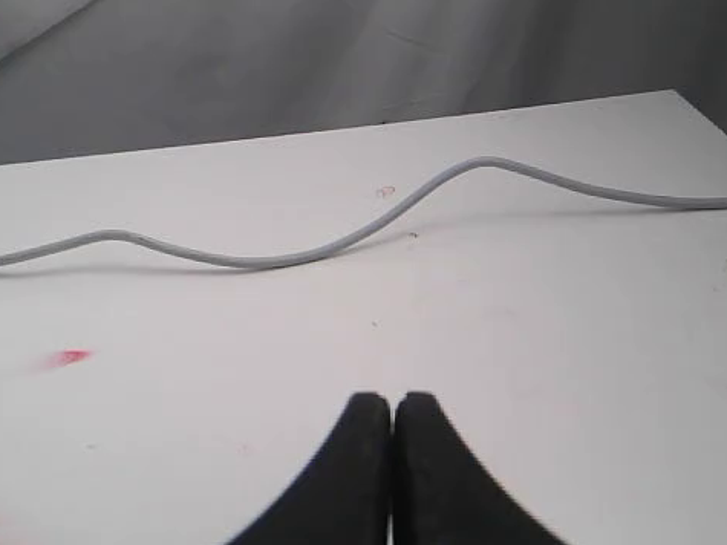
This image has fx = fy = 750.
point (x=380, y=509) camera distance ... 8.7 cm
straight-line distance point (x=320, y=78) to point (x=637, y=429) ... 70.3 cm
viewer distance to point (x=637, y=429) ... 35.6 cm
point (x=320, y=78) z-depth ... 95.6 cm
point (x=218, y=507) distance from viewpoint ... 34.0 cm
